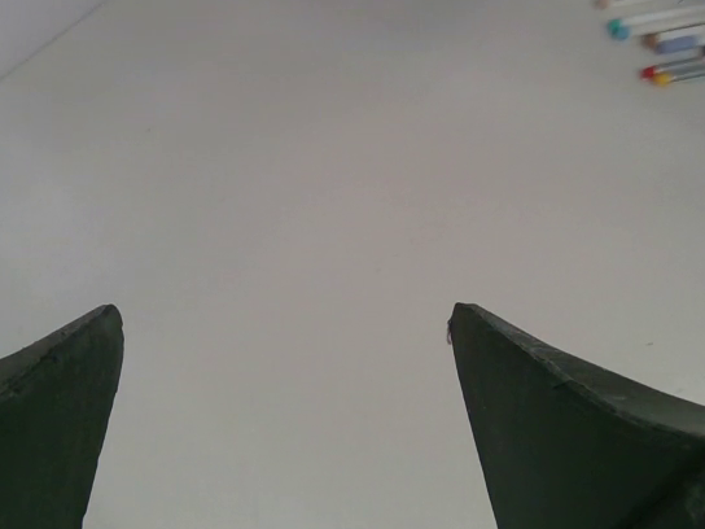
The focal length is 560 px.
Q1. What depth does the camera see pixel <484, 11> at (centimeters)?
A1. About 57.4 centimeters from the camera.

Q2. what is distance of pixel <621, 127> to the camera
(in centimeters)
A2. Estimated at 52.2 centimeters.

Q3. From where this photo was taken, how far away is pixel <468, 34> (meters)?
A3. Roughly 0.564 meters.

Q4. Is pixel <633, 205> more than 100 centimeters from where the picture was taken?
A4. no

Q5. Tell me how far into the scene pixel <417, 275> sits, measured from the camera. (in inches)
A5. I'd estimate 18.6 inches.

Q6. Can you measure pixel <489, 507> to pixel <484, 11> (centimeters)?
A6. I get 46.2 centimeters.

